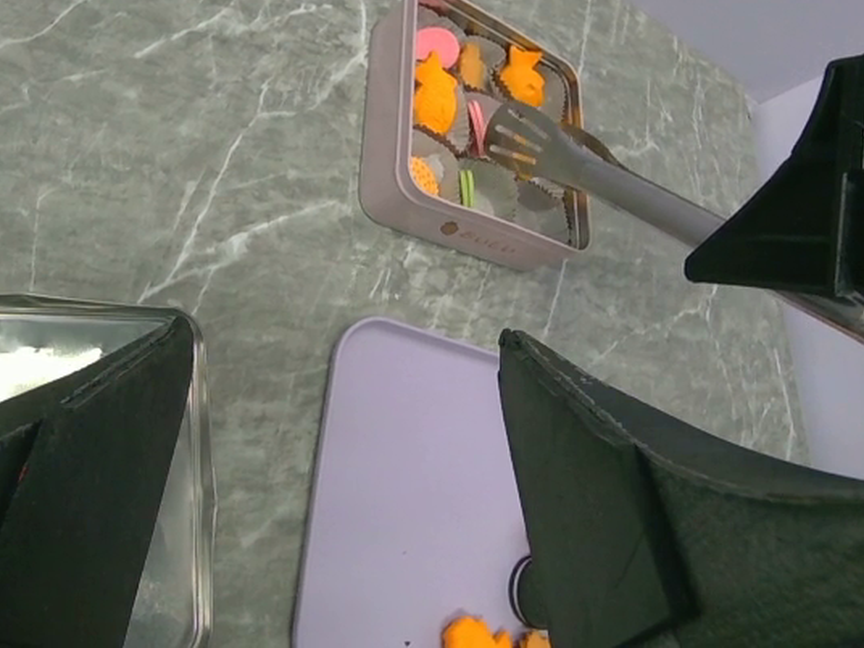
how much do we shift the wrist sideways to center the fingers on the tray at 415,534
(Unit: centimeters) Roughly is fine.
Right by 3 centimeters.

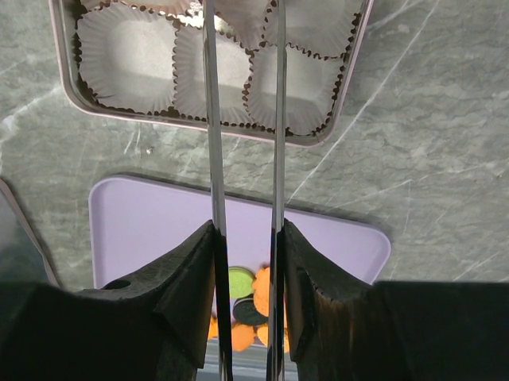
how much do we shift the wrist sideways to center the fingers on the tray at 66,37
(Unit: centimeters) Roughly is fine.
Left by 12 centimeters.

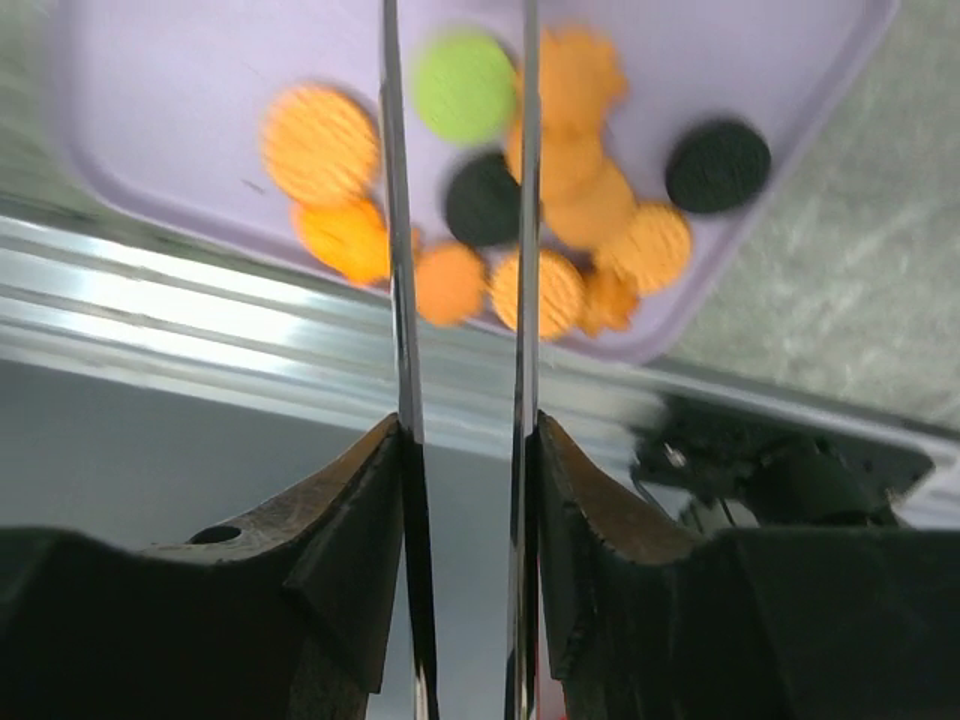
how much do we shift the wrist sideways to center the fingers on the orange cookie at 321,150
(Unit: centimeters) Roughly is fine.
Left by 7 centimeters.

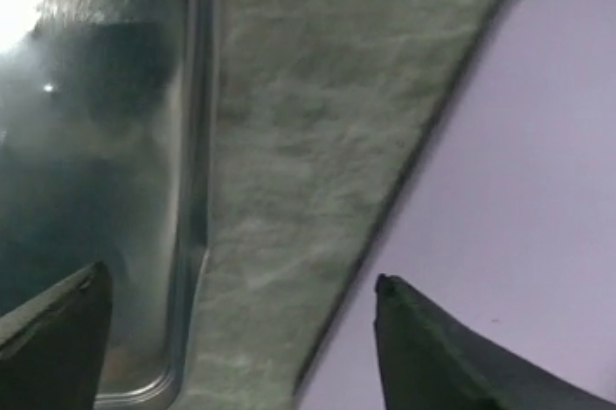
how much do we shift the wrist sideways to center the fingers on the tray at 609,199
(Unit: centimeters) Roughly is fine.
Right by 13 centimeters.

